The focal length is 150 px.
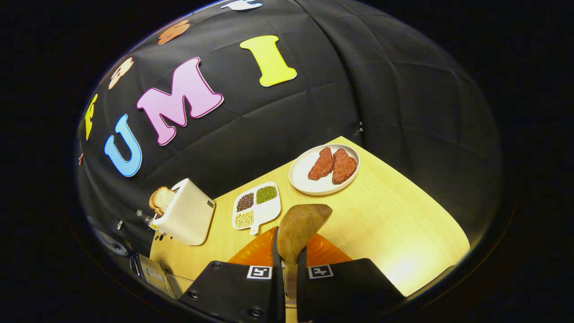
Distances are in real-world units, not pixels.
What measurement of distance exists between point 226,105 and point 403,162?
0.890 meters

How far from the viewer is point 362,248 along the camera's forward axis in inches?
7.52

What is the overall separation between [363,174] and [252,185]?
0.364 meters

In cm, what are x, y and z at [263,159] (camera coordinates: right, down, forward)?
(-10.2, -2.4, 62.2)

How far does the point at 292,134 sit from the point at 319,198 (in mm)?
370

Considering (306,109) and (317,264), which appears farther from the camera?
(306,109)

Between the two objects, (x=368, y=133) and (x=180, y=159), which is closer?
(x=180, y=159)

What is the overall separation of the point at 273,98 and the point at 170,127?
453 millimetres

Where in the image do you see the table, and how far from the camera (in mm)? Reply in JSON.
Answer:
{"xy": [394, 233], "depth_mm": 179}

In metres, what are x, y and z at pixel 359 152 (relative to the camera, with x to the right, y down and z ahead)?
(0.223, -0.043, 0.407)

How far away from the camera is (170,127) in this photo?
424 millimetres

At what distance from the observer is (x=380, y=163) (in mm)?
335

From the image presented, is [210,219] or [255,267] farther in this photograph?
[210,219]

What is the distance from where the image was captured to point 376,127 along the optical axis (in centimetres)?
62.5

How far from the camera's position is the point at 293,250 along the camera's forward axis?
0.267 ft

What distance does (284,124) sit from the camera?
1.912ft

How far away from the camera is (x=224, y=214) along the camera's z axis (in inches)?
16.64

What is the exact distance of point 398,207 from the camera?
217mm
